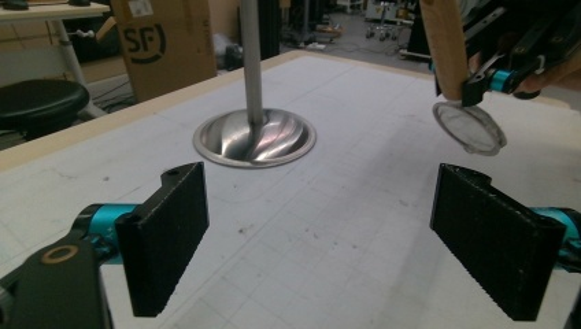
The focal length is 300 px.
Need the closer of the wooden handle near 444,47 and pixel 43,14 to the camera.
the wooden handle near 444,47
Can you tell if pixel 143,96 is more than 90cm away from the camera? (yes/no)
yes
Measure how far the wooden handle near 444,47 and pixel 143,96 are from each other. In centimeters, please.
193.7cm
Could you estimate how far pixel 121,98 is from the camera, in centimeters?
205.5cm
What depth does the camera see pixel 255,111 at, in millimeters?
348mm
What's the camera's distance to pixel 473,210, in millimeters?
82mm
